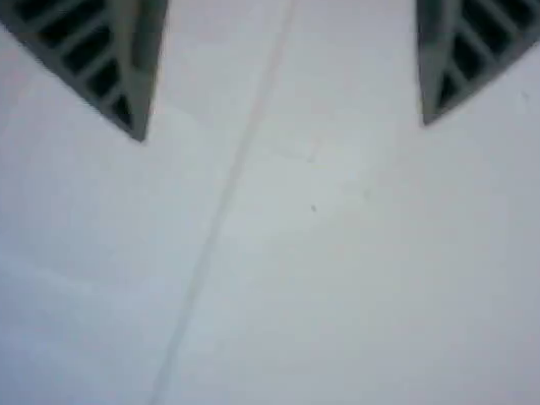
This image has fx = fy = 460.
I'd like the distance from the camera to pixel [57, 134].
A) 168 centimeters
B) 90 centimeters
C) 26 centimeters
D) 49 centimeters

C

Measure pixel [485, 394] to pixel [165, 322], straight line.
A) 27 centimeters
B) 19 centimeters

B

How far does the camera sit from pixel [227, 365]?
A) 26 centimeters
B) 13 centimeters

A

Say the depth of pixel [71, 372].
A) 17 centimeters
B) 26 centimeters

B

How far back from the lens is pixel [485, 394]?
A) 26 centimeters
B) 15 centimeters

A

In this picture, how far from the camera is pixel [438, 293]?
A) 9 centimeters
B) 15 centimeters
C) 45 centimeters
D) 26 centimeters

D

